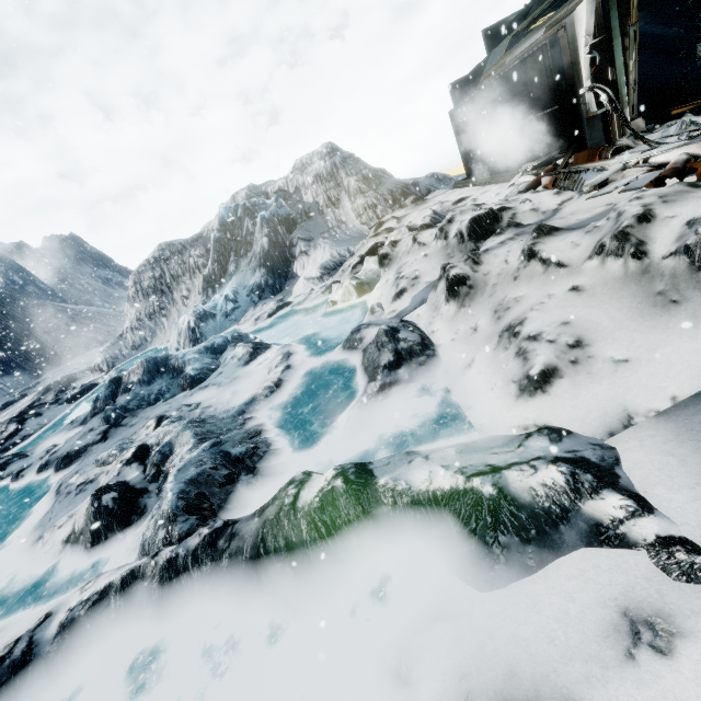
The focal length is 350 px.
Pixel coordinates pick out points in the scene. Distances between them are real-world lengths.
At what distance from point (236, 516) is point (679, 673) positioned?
4.17 meters

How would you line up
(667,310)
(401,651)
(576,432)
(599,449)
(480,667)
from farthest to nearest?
(667,310) → (576,432) → (599,449) → (401,651) → (480,667)

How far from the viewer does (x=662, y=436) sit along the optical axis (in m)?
2.75

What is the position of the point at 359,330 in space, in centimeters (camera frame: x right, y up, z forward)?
(20, 43, 742)

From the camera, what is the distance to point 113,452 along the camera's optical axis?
7.31 meters

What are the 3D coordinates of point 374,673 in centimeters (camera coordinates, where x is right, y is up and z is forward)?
(17, -236, 256)

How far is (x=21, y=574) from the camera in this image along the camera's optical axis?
560 centimetres

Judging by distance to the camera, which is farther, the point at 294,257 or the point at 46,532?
the point at 294,257

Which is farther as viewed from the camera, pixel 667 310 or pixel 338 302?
pixel 338 302

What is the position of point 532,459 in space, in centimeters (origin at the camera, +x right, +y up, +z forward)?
(155, -93, 299)

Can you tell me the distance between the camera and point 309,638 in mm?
2963

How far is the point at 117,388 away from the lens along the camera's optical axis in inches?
430

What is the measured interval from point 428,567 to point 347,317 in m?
7.95

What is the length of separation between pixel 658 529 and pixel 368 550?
2.24 metres

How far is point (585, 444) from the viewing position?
3018mm

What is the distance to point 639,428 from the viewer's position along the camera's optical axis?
9.54 ft

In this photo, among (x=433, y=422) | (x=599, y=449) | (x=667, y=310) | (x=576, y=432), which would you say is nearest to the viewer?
(x=599, y=449)

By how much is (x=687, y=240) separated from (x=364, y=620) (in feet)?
15.1

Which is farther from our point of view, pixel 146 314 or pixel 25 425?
pixel 146 314

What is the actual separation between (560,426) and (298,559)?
9.26 ft

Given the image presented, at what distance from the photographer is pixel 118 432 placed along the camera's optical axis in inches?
356

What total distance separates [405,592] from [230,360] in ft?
26.9

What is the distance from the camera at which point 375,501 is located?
11.6 feet
